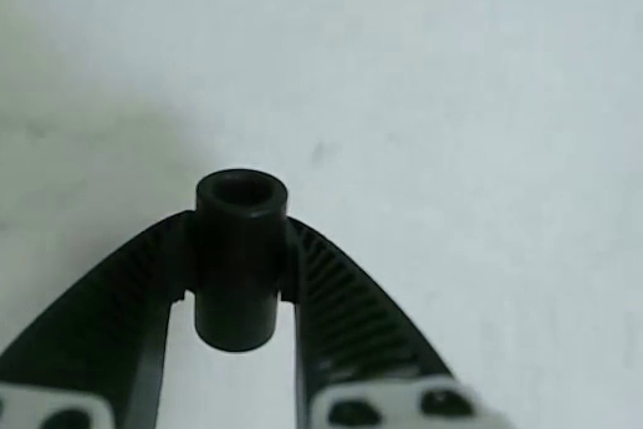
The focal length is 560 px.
Q1. Am I right that the black sleeve at pixel (241,228) is wider than 5 cm? Answer yes or no.
A1. no

Q2. What size is the black sleeve at pixel (241,228) along its longest edge? Tell me briefly.
A2. I'd put the black sleeve at pixel (241,228) at 4.2 cm.

Q3. Depth of the black sleeve at pixel (241,228) from the viewer? Tell me briefly.
A3. It's roughly 11.5 cm from the lens.

